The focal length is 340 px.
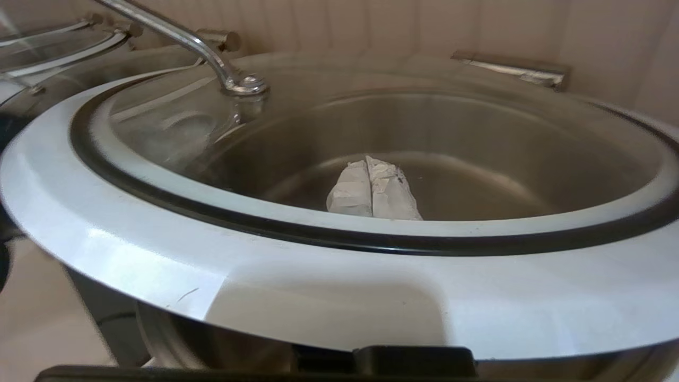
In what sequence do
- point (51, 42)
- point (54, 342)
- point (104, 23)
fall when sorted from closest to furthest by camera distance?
1. point (54, 342)
2. point (51, 42)
3. point (104, 23)

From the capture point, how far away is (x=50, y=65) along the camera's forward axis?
2.054 feet

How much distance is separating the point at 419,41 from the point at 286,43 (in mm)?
251

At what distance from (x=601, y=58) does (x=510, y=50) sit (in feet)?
0.253

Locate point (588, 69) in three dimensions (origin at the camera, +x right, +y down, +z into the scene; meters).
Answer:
(0.221, -0.110, 0.301)

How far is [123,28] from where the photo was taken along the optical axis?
0.783 metres

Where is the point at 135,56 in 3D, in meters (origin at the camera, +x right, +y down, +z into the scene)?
(-0.362, -0.239, 0.594)

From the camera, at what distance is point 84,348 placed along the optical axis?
0.288 metres

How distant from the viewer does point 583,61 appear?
0.987 feet

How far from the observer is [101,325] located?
30.4cm

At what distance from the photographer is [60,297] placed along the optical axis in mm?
339

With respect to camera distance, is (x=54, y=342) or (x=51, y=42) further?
(x=51, y=42)

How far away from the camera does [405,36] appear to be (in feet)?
1.345

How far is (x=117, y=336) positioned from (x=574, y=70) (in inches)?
18.60

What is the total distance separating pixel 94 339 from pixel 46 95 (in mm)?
354

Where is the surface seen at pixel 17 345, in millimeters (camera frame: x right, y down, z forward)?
(-286, 135, 300)

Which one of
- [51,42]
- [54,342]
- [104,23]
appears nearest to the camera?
[54,342]

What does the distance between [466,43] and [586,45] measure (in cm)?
11.1

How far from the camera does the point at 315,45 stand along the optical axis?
51.7cm

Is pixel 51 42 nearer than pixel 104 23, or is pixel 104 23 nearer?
pixel 51 42

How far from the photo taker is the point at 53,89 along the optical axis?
471 mm

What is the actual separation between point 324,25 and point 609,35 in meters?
0.340
